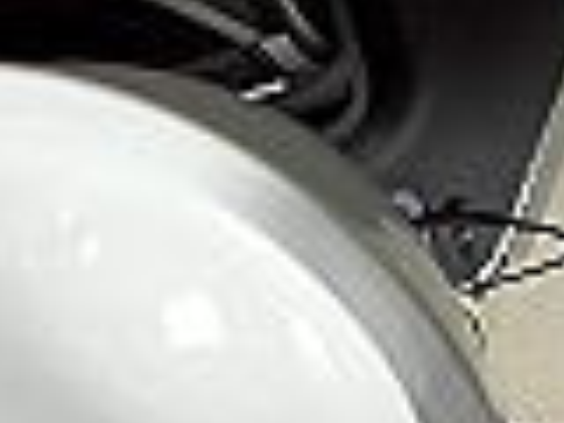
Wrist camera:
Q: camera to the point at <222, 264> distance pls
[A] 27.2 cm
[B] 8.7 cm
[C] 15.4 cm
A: C
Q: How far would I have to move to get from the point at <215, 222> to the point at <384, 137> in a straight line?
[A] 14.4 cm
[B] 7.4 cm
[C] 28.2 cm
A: C
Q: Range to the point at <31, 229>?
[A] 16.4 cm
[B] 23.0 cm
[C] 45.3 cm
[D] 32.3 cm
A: A
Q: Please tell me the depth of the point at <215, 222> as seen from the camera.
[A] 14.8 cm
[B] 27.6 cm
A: A
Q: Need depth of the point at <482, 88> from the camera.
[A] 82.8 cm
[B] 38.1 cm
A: B
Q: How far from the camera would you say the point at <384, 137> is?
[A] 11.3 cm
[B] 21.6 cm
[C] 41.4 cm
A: C
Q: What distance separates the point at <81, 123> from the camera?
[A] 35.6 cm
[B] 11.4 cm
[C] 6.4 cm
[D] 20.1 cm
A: B
